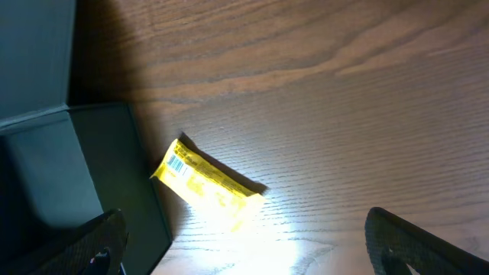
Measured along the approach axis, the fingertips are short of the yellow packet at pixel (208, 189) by 14 cm.
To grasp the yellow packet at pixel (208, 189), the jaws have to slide left.
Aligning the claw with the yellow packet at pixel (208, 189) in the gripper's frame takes 4 cm to the left and 9 cm down.
